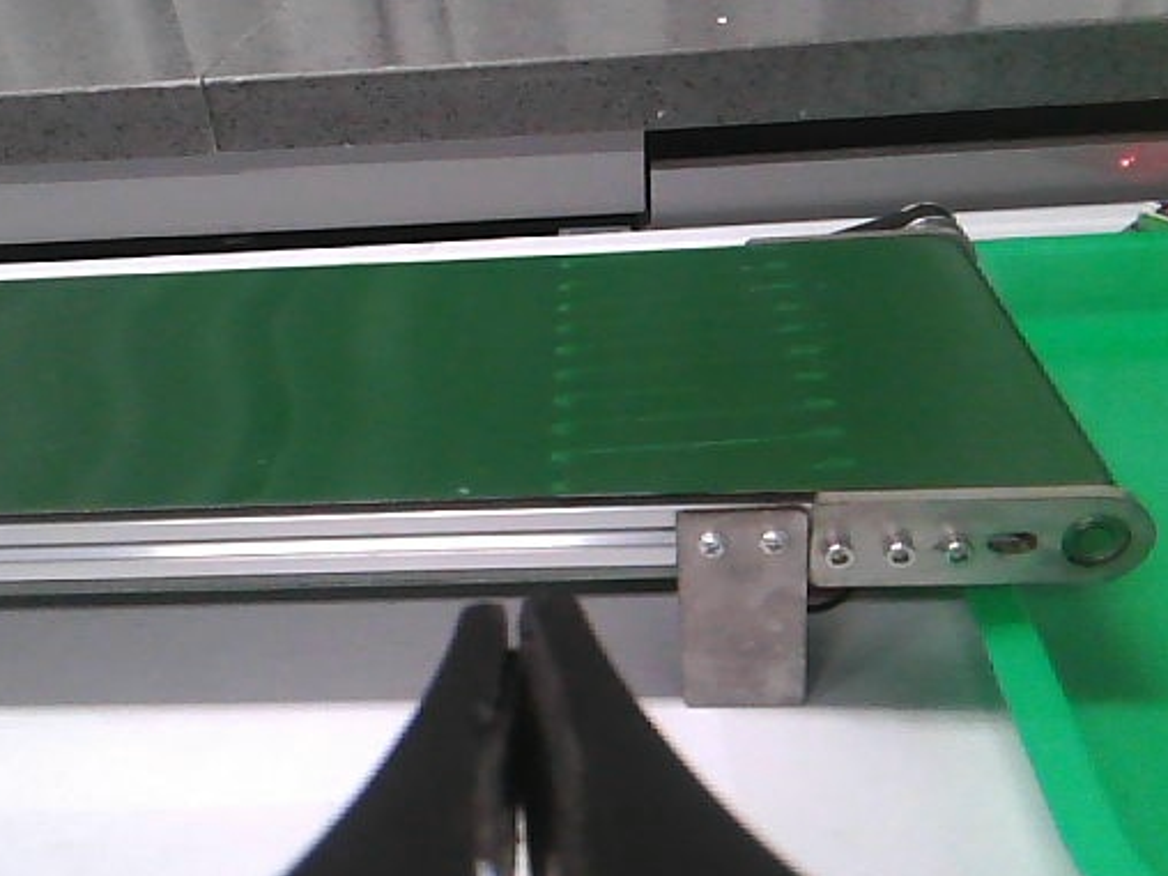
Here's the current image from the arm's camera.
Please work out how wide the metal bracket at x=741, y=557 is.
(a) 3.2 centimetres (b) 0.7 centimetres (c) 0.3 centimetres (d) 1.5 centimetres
(a) 3.2 centimetres
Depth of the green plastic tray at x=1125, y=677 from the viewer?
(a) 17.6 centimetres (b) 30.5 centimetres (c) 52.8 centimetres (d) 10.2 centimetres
(b) 30.5 centimetres
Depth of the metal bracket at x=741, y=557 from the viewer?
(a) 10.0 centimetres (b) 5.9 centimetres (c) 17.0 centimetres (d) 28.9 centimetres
(d) 28.9 centimetres
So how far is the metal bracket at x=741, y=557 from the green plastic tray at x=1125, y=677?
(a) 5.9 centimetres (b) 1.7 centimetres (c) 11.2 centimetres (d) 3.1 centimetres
(c) 11.2 centimetres
